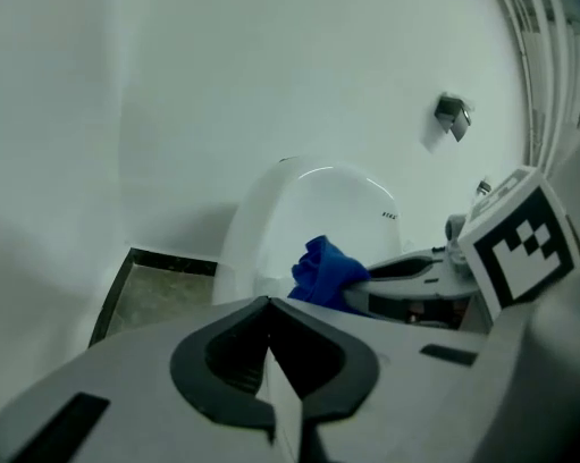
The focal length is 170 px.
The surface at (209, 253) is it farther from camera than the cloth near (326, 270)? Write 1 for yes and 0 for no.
1
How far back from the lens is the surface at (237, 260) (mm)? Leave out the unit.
229
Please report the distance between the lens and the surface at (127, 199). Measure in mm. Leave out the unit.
392
